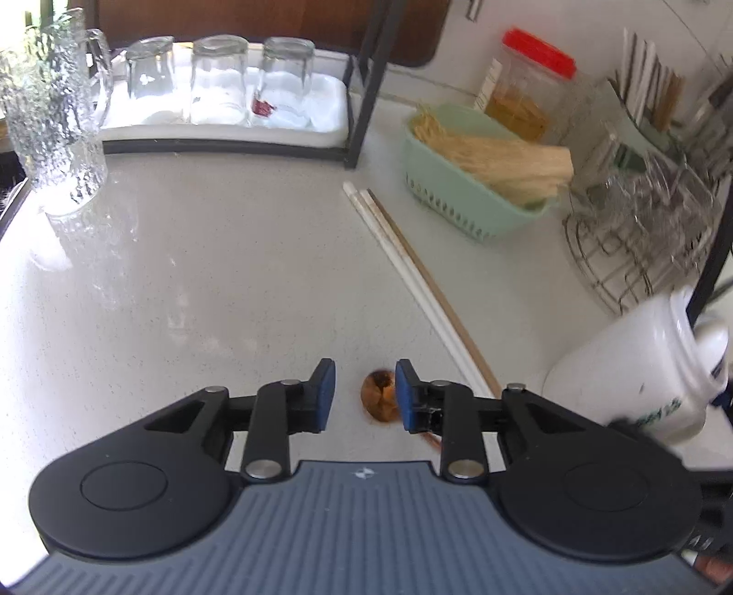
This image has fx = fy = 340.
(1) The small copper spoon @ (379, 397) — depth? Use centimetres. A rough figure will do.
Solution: 19 cm
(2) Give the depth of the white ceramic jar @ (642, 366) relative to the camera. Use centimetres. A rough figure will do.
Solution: 14 cm
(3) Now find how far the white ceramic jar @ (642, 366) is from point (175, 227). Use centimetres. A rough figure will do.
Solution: 31 cm
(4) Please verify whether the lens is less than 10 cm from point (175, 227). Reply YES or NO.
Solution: NO
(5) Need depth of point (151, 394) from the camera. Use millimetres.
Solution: 158 mm
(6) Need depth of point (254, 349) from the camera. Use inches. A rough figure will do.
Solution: 8 in
